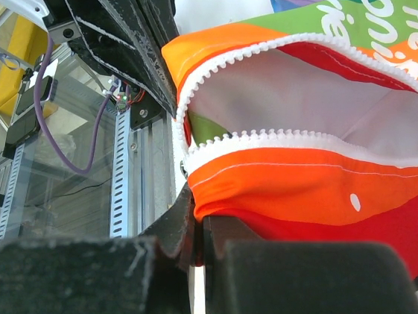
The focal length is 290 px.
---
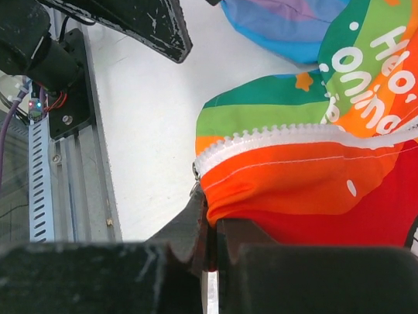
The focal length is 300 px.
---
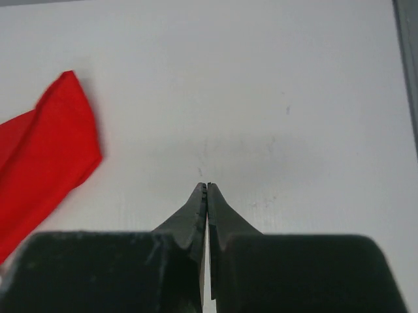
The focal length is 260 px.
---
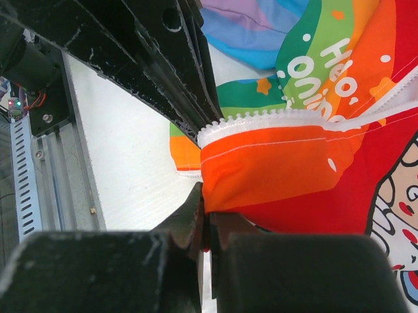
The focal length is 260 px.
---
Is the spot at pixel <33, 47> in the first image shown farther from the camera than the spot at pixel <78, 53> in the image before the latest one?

Yes

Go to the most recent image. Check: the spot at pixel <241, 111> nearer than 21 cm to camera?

No

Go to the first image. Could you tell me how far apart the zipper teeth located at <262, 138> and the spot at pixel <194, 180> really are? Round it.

3 cm

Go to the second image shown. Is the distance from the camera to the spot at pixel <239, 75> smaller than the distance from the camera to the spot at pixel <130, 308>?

No

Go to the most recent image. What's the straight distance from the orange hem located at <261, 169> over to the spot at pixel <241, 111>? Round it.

18 cm

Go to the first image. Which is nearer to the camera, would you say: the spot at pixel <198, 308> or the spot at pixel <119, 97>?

The spot at pixel <198, 308>

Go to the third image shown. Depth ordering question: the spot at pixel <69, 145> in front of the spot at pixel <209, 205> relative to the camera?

No

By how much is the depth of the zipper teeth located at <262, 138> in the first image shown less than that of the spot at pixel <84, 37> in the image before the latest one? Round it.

29 cm

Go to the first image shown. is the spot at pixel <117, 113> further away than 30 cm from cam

Yes

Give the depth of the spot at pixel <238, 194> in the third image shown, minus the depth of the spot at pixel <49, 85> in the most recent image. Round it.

-5 cm

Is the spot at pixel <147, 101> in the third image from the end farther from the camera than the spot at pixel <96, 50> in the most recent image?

Yes

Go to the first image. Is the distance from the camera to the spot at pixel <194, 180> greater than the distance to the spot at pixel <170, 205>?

No

